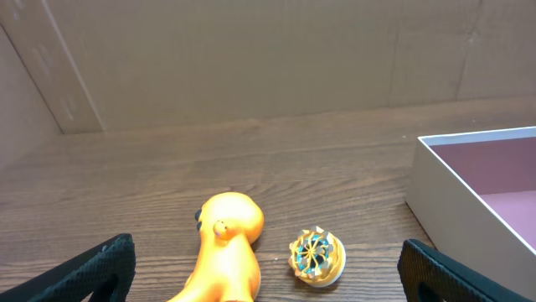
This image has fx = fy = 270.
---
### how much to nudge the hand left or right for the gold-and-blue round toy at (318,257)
Just about 45 millimetres to the right.

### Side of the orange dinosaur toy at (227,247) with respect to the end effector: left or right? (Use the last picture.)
Left, I think.

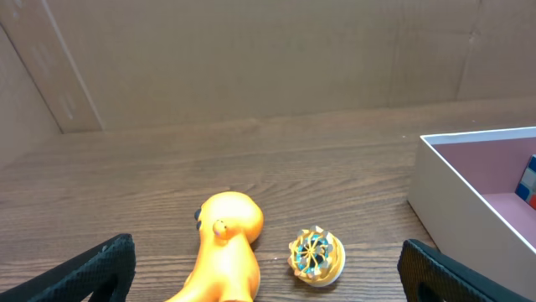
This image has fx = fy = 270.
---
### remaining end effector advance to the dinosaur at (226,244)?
About 100 millimetres, forward only.

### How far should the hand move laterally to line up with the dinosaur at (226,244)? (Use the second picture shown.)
35 millimetres to the left.

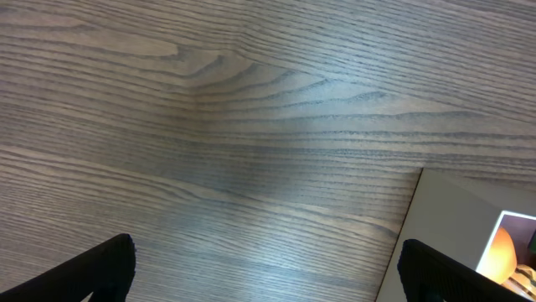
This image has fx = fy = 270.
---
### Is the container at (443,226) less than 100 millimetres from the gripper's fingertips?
nope

